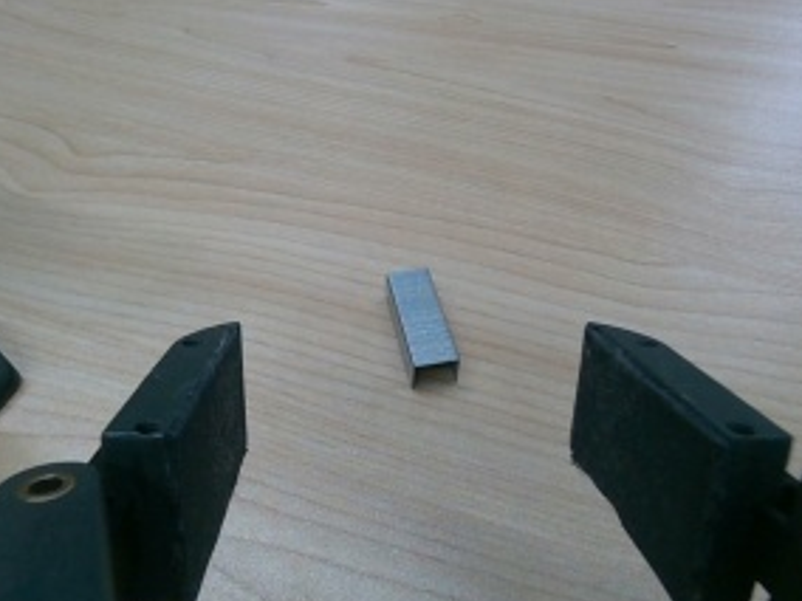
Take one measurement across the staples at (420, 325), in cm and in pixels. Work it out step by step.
True span ≈ 1.4 cm
Edge pixels: (396, 333), (444, 319)
Span in the image = √((444 − 396)² + (333 − 319)²) = 50 px
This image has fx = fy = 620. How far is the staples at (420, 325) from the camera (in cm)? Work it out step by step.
Distance from the camera = focal length × true span ÷ span in the image = 620 × 1.4 ÷ 50 = 17.4 cm
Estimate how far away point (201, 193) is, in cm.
22.2
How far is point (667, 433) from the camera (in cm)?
7.6
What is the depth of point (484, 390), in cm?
16.3
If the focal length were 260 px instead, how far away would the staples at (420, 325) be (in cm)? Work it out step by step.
Distance from the camera = focal length × true span ÷ span in the image = 260 × 1.4 ÷ 50 = 7.3 cm
